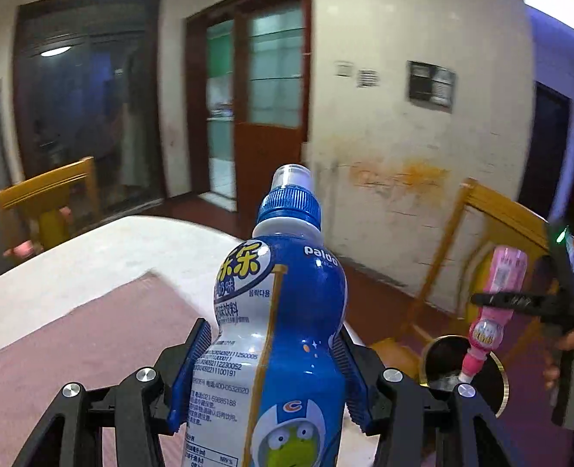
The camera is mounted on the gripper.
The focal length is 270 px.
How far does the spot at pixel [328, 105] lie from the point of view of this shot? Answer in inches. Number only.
62.3
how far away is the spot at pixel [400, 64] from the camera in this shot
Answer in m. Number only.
1.170
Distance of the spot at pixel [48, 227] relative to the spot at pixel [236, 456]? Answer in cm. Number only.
100.4
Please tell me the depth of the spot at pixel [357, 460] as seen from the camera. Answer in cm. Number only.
21.1
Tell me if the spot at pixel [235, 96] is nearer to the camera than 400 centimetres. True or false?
True.
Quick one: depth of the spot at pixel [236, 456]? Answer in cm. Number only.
5.7
